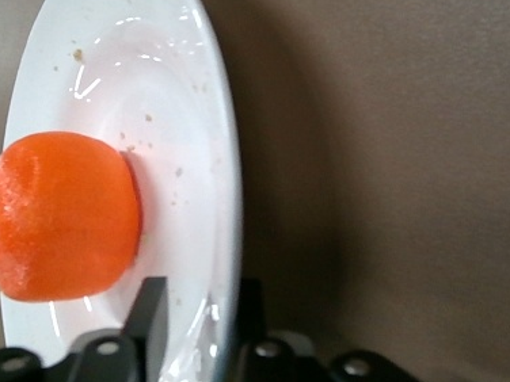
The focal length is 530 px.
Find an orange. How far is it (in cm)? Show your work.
Pixel: (60, 206)
Edges: (60, 132), (60, 298)
Apparent size = 298 − 132 = 166 px
Real size ≈ 6.7 cm
Depth = focal length × real size ÷ apparent size = 530 × 6.7 ÷ 166 = 21.4 cm
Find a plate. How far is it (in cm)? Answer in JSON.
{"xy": [120, 67], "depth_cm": 24.7}
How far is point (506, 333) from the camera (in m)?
0.114
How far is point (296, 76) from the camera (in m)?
0.171
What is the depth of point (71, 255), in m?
0.202
